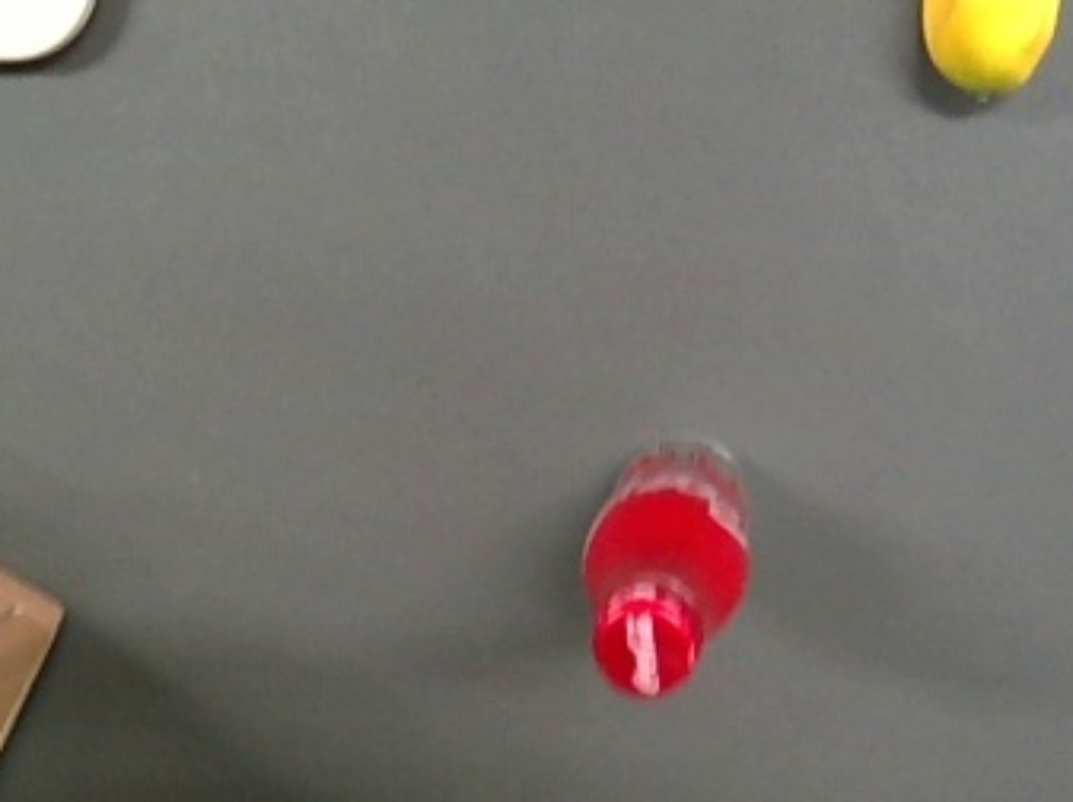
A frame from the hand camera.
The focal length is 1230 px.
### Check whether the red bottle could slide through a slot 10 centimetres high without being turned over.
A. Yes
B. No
B

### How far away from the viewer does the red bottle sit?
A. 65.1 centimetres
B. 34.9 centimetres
B

